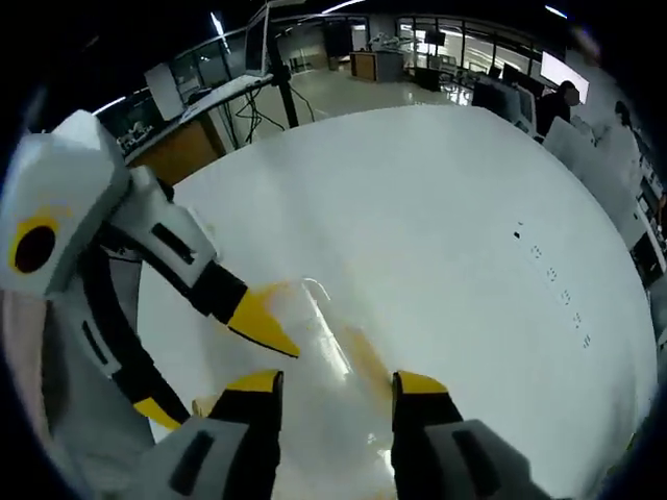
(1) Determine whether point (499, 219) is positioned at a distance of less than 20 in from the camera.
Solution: yes
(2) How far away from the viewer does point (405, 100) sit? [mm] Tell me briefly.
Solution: Along the camera's viewing axis, point (405, 100) is 2288 mm out.
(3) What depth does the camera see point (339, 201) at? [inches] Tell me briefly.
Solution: Seen from the camera, point (339, 201) lies at a depth of 12.0 in.
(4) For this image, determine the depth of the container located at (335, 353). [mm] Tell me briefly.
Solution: From the viewpoint of this photo, the container located at (335, 353) is 199 mm away.
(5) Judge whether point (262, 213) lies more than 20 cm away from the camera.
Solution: yes
